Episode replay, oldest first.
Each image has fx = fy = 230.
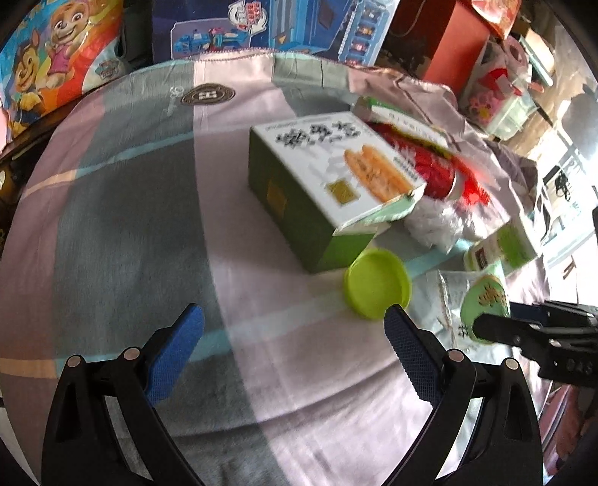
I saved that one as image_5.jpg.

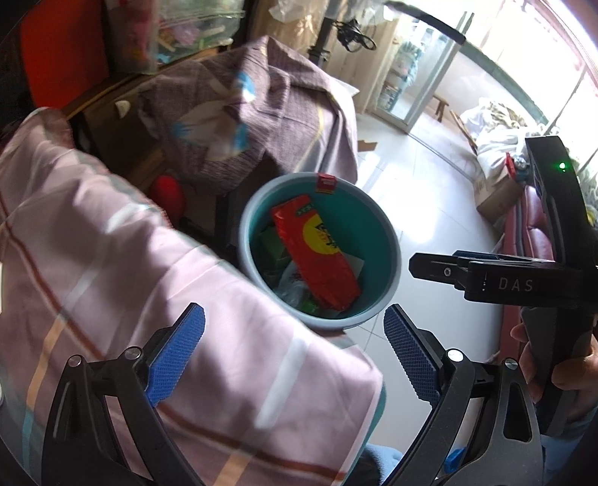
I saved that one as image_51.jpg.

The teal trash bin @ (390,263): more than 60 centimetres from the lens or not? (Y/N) N
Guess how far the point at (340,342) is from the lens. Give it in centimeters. 23.7 centimetres
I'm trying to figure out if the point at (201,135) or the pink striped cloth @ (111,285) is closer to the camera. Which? The pink striped cloth @ (111,285)
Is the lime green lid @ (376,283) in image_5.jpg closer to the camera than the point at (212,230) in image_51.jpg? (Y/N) Y
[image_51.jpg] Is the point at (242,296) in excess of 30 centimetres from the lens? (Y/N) N
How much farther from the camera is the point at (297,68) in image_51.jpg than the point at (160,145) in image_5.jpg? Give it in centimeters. 18.7 centimetres
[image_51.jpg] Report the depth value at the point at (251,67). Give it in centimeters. 29.5 centimetres
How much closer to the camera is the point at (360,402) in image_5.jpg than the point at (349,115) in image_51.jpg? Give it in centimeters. 36.7 centimetres
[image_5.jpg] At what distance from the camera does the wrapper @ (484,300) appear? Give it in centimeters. 12.1 centimetres
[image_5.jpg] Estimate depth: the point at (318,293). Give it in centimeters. 15.9 centimetres
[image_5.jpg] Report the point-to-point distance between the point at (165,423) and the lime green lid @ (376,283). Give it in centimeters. 18.2 centimetres
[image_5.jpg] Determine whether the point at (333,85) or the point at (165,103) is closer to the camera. The point at (165,103)
